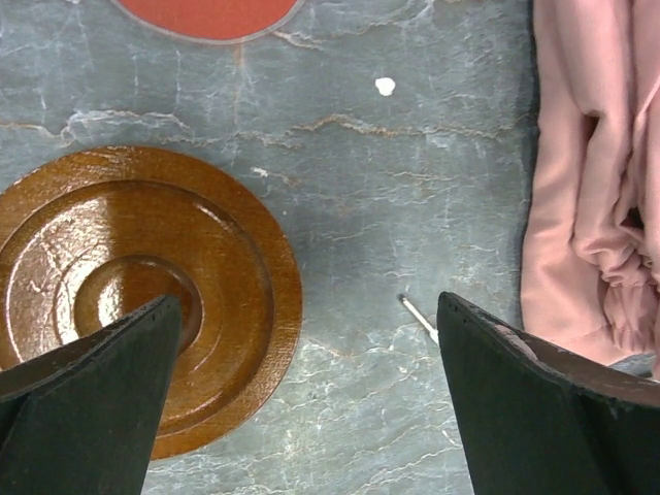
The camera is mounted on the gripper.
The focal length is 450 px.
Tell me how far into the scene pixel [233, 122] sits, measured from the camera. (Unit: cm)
The depth is 15.2 centimeters.

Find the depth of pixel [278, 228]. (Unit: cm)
Around 15.1 centimeters.

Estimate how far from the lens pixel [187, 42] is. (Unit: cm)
About 14.4 centimeters.

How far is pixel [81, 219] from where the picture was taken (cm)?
Roughly 13.8 centimeters.

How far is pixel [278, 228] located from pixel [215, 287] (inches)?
Straight line: 1.2 inches.

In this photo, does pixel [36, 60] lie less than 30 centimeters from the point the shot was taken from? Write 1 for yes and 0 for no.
1

